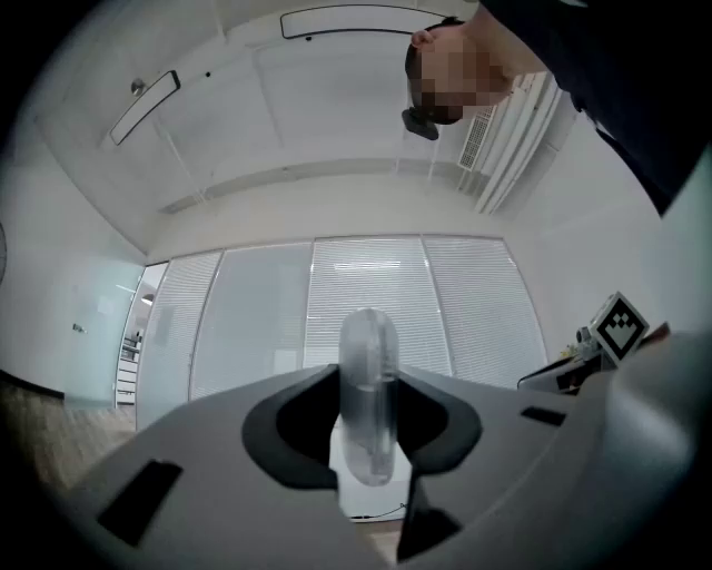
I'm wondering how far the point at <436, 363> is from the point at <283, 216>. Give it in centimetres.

195.6 centimetres

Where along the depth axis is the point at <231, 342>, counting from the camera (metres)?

1.087 metres

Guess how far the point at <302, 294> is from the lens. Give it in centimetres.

127.6 centimetres

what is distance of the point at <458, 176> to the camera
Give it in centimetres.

192.5 centimetres

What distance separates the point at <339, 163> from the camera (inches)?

71.6 inches

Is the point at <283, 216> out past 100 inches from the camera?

No

